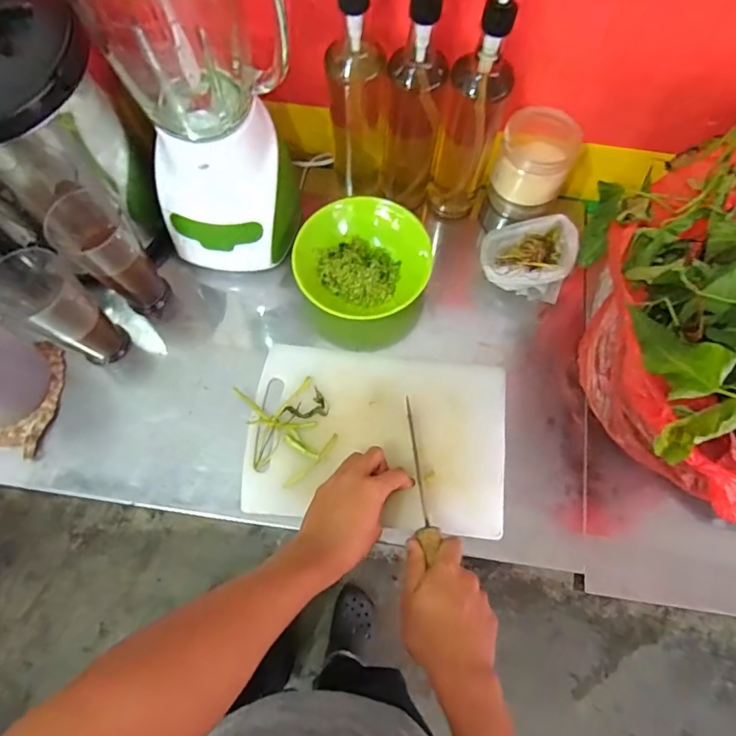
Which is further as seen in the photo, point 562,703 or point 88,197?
point 562,703

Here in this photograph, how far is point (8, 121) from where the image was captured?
44.9 centimetres

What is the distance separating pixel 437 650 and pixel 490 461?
21.3 centimetres

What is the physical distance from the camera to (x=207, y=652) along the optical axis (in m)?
0.338

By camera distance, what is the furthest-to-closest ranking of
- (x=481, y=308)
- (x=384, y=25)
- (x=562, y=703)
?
1. (x=562, y=703)
2. (x=481, y=308)
3. (x=384, y=25)

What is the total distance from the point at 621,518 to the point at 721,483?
0.714 feet

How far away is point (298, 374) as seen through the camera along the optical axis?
63.3 cm

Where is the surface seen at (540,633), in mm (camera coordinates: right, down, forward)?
(417, 643, 1232)

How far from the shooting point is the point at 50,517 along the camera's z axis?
50.54 inches

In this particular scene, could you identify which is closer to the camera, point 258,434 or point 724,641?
point 258,434

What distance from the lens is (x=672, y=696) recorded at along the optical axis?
118.5 centimetres

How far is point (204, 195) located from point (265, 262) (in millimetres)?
106

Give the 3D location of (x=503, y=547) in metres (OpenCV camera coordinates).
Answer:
(0.163, 0.216, 0.612)

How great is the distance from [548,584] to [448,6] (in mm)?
1216

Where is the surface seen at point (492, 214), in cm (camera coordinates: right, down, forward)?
(17.2, -21.3, 70.0)

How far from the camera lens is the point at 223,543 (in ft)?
4.284

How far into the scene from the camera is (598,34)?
530 mm

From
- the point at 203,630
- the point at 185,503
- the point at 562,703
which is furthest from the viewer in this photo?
the point at 562,703

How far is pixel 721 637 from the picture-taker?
1198 mm

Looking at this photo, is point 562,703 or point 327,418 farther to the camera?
point 562,703

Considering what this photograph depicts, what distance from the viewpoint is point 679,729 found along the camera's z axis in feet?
3.834

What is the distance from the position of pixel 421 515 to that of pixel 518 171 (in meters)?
0.424

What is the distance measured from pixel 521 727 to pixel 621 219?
122.4 cm
